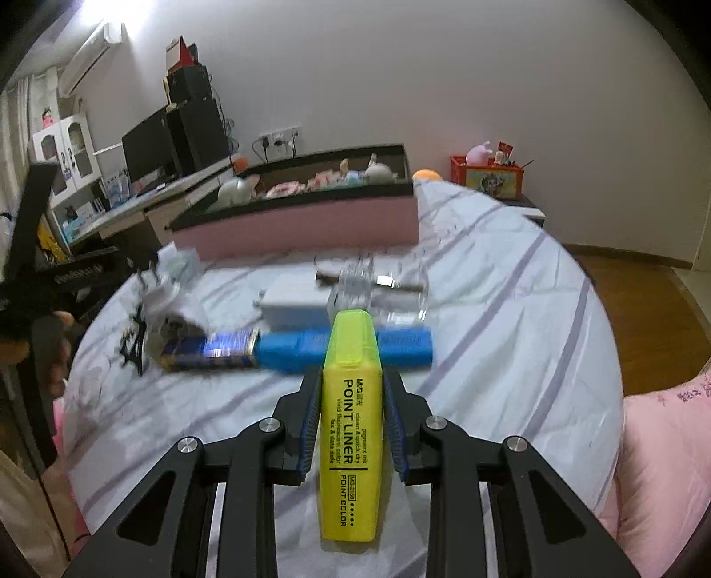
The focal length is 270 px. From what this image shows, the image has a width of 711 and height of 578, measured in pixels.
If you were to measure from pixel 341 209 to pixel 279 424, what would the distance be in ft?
0.64

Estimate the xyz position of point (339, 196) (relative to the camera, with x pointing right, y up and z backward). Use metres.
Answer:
(-0.008, 0.093, -0.222)

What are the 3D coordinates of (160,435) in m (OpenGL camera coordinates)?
(-0.113, -0.078, -0.121)

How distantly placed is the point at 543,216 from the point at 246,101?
152.6cm

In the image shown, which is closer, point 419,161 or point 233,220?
point 233,220

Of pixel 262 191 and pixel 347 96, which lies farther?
pixel 347 96

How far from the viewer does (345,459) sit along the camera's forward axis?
8.7 cm

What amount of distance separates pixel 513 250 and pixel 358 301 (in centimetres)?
14.6

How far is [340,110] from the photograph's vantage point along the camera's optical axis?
3.543 ft

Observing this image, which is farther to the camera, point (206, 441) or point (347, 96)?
point (347, 96)

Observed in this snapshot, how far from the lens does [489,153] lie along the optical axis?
3.152 ft

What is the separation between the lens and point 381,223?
0.23m

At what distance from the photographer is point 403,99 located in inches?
39.32

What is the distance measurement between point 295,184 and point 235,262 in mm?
158

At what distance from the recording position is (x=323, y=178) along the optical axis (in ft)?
1.02

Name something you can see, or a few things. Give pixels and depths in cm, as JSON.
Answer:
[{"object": "bed", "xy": [511, 311], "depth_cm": 15.5}]

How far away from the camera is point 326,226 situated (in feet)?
0.80

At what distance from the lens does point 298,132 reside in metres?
1.17
